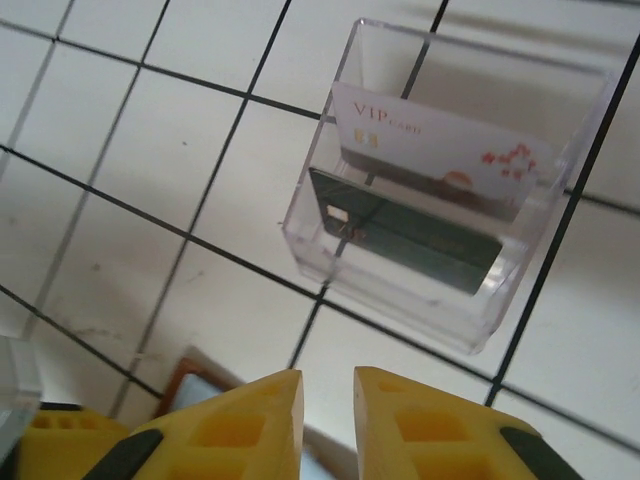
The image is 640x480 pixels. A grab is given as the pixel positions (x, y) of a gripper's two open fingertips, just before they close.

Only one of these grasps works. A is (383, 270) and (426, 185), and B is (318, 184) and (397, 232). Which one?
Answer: A

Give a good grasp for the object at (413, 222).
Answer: [[385, 261], [417, 192]]

